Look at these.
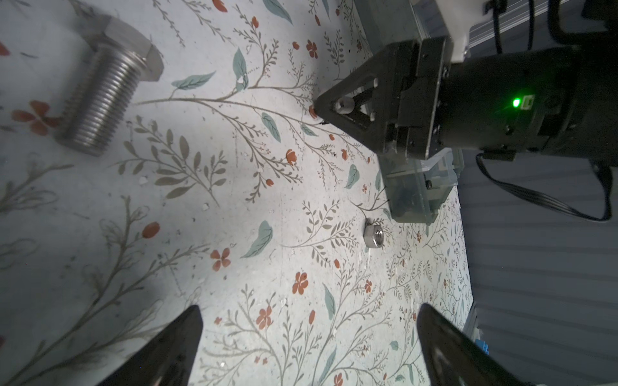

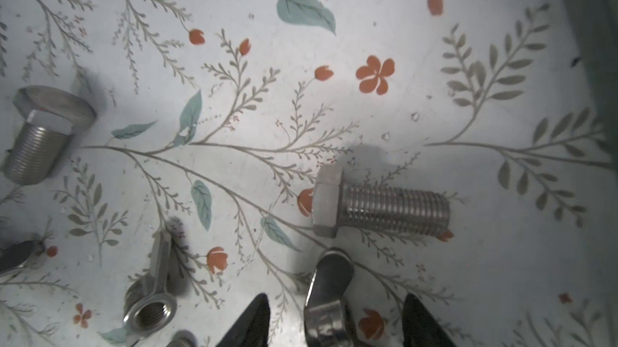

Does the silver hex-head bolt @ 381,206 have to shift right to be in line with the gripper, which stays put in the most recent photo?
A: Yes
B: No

B

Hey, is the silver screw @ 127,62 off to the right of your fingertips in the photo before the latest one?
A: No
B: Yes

A

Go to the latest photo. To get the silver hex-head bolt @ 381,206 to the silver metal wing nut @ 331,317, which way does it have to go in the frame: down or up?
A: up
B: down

B

